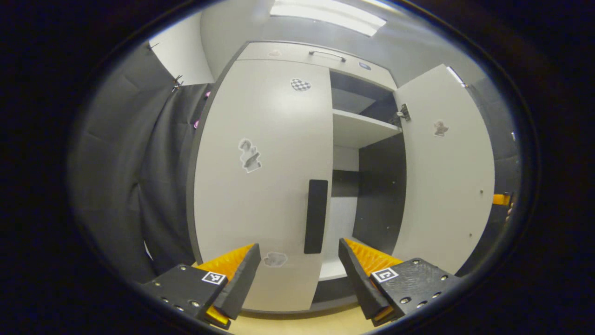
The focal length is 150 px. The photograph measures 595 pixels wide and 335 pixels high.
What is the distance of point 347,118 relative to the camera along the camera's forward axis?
0.318 meters

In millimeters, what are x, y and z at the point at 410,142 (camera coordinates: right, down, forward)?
(314, -84, 314)

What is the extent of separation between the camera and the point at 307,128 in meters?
0.278

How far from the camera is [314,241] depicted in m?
0.225

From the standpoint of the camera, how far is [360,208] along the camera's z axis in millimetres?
554

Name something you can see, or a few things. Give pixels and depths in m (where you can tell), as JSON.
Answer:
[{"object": "black vertical handle", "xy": [316, 216], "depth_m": 0.229}, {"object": "white shelf", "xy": [362, 128], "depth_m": 0.368}, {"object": "white shoe cabinet", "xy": [297, 53]}]

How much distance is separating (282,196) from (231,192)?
0.091 m

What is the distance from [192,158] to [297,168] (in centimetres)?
20.3

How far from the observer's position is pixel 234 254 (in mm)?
108

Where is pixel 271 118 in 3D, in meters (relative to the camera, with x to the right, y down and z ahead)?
(-0.048, -0.108, 0.265)

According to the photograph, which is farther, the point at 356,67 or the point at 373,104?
the point at 373,104

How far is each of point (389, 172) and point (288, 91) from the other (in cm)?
39.6

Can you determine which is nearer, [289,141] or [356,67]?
[289,141]

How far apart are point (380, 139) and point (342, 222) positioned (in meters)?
0.401

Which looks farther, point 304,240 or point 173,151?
point 173,151

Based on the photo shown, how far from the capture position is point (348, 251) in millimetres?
111

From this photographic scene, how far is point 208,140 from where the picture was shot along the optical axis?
0.239m

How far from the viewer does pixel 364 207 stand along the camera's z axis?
0.528 m
